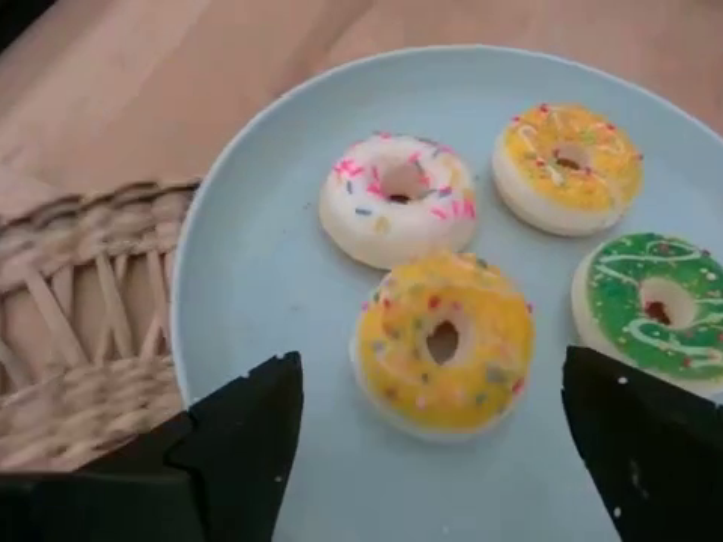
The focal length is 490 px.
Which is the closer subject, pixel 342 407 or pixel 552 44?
pixel 342 407

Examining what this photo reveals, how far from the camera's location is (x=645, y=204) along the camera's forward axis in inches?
5.40

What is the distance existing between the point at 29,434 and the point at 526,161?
143mm

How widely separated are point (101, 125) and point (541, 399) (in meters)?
0.162

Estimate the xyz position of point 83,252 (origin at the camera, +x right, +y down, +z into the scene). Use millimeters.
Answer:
(-80, -5, 144)

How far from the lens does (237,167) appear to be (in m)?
0.131

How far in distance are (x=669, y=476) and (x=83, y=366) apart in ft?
0.435

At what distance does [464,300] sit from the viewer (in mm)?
112

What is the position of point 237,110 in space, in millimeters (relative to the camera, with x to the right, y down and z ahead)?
(-42, -55, 168)

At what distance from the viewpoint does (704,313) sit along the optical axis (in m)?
0.113

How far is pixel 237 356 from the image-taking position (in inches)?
4.60

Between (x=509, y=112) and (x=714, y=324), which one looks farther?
(x=509, y=112)

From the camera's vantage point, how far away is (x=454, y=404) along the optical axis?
0.346ft

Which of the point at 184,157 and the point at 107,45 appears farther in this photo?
the point at 107,45

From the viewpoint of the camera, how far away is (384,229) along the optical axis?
4.81 inches

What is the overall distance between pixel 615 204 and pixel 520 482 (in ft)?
0.246

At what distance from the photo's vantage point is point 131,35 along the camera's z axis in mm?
187

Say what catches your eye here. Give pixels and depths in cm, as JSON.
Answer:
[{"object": "white pink-sprinkled donut", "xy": [398, 196], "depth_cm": 13.4}, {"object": "green iced donut", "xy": [665, 307], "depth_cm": 12.0}, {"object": "yellow sprinkled donut", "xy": [443, 339], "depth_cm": 11.8}]
